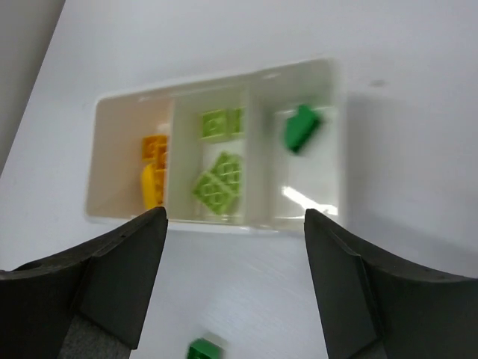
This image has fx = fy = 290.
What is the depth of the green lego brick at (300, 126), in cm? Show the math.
True span ≈ 4.3 cm
Opposite edges: (285, 145), (313, 111)
Span in the image = √((313 − 285)² + (145 − 111)²) = 44 px
Distance = focal length × true span / span in the image = 290 × 4.3 / 44 = 28.3 cm
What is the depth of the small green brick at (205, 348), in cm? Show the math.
True span ≈ 3.5 cm
Opposite edges: (189, 348), (220, 348)
Span in the image = 220 − 189 = 31 px
Distance = focal length × true span / span in the image = 290 × 3.5 / 31 = 32.7 cm
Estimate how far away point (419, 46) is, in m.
0.288
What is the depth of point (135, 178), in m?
0.371
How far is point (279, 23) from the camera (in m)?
0.354
